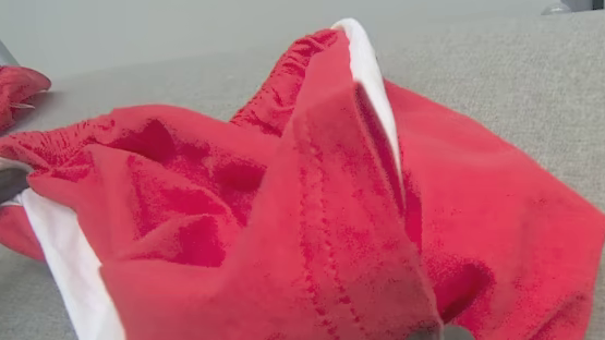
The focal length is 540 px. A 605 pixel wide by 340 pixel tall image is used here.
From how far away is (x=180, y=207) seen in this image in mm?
204

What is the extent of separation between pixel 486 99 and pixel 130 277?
7.55 inches

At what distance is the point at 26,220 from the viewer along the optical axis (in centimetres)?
25.9

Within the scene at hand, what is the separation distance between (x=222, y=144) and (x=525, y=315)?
138 millimetres

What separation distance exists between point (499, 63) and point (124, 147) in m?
0.192

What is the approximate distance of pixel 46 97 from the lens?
1.771 feet

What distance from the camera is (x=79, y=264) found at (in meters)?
0.218

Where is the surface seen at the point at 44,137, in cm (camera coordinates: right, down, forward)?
(-11.6, -1.2, 28.7)

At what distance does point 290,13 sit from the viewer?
831mm

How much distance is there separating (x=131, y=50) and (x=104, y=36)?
1.94 inches

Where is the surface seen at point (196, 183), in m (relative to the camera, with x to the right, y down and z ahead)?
(-0.038, 0.006, 0.215)

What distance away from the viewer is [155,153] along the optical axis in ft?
0.816

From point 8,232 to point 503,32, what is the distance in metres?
0.288

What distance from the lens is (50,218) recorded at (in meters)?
0.243

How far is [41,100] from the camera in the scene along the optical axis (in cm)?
53.8

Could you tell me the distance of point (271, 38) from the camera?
871mm

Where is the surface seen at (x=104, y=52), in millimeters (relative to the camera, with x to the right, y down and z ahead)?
(-321, -185, 1056)

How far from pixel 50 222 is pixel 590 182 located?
0.213m
